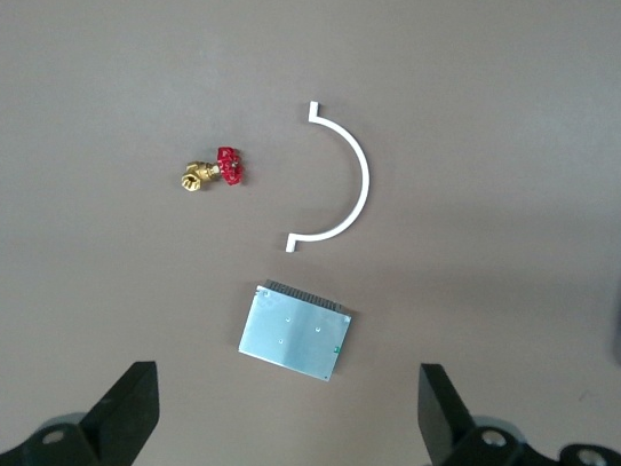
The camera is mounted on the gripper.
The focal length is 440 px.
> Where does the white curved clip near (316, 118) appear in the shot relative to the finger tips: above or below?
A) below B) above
B
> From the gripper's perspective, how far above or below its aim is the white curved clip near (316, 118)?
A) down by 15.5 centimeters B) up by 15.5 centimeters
B
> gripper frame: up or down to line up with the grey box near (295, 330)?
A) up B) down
B
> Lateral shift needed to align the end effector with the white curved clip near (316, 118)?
right by 1.0 centimeters
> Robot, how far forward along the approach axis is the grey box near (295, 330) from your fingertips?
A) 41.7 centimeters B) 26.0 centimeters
A
